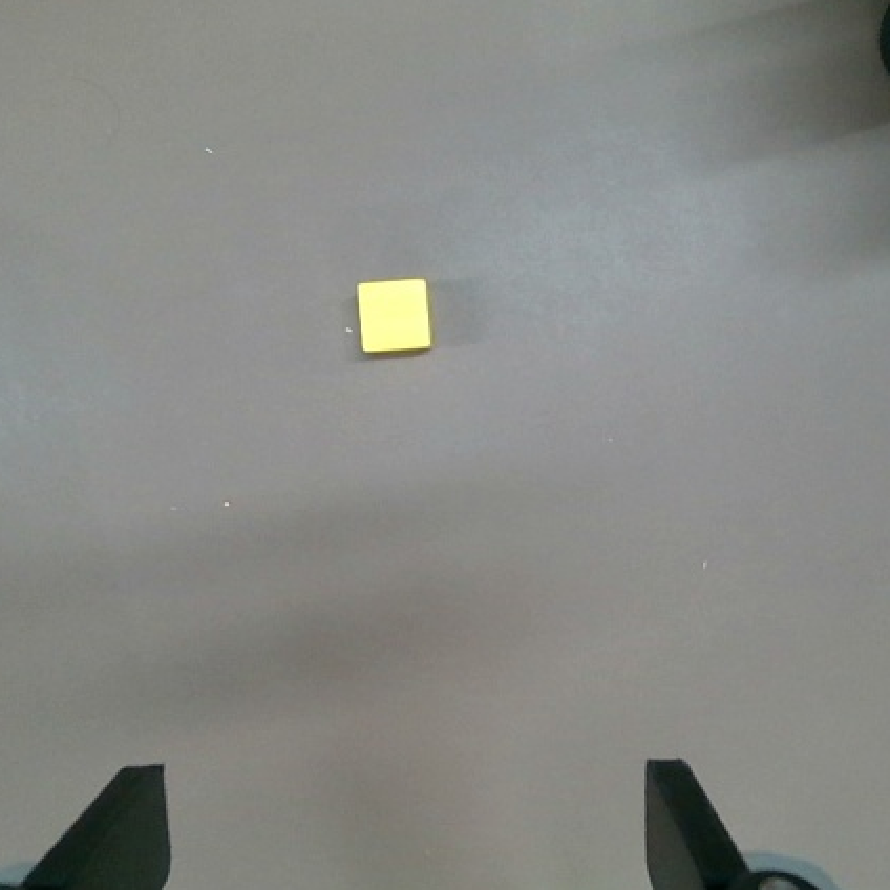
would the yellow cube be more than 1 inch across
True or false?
true
